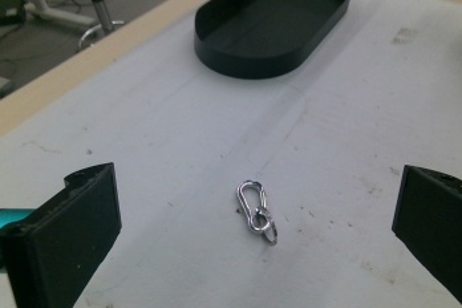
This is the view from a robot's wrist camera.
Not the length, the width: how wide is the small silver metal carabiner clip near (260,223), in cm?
1.7 cm

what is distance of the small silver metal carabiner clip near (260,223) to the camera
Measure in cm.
22.6 cm

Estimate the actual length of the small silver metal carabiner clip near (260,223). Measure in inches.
2.2 in

